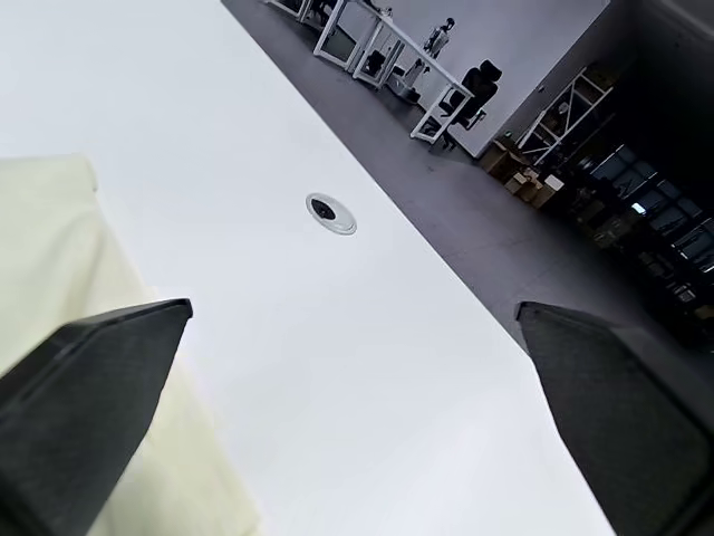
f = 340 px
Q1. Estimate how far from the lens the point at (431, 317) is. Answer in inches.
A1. ~12.9 in.

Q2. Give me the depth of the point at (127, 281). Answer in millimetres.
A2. ~182 mm.

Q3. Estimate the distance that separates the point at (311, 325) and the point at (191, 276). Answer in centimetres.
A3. ~8.3 cm.

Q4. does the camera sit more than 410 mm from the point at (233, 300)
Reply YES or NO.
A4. NO.

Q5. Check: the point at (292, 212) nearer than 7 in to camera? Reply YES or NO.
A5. NO.

